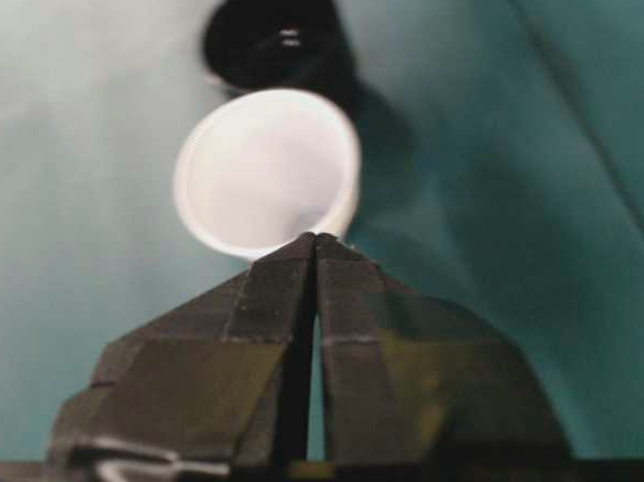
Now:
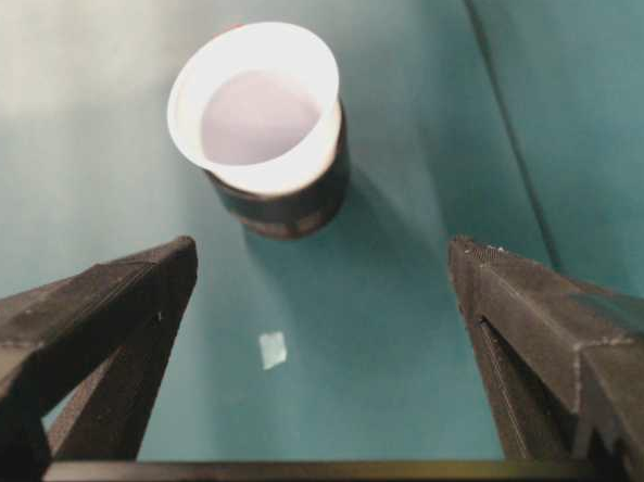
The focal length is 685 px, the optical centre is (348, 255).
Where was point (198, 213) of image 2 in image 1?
hidden
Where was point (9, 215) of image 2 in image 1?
[53, 185]
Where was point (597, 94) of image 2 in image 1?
out of view
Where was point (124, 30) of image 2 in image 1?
[134, 7]
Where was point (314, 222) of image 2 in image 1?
hidden
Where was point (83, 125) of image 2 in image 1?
[108, 94]
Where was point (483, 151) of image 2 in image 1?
[486, 28]
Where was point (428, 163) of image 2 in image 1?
[433, 51]
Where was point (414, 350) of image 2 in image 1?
[446, 223]
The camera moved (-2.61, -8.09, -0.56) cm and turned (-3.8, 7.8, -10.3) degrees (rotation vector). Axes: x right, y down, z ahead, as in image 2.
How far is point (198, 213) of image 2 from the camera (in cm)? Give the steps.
Match in image 1: hidden, so can't triangulate
Depth ≈ 37.5 cm
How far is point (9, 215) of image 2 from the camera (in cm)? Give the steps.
Match in image 1: (53, 185)
Lens distortion: small
Without the rotation = (53, 185) rotated by (3.8, -7.8, 10.3) degrees = (-46, 67)
Shift in y = 67 − 215 = -148 px
Pixels from centre = 67 − 255 = -188 px
Depth = (focal length × move down − pixels from centre × move ahead) / shift = (685 × (-8.09) − (-188) × (-0.56)) / (-148) = (-5541.65 − 105.28) / (-148) = -5646.93 / (-148) = 38.2 cm
